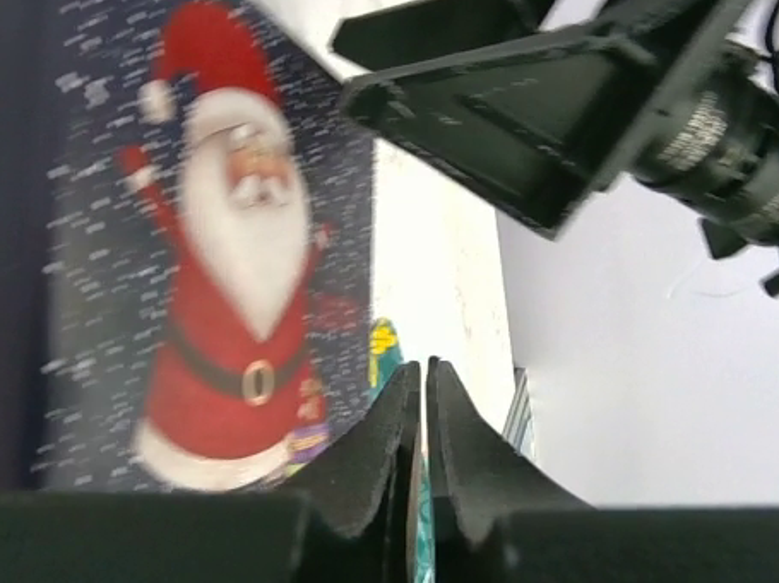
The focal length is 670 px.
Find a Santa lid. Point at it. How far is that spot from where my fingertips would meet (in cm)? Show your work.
Where the fingertips would meet: pixel (420, 371), depth: about 14.9 cm
Santa lid: pixel (206, 45), depth: about 17.1 cm
Ahead = object depth - fingertip depth = 17.1 - 14.9 = 2.2 cm
Right of the fingertips: about -5.5 cm
Down from the fingertips: about -8.1 cm
Total distance = sqrt(ahead^2 + right^2 + down^2) = sqrt(2.2^2 + (-5.5)^2 + (-8.1)^2) = 10.0 cm
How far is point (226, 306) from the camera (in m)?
0.17
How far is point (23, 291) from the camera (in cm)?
12.1
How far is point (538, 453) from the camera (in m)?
0.96
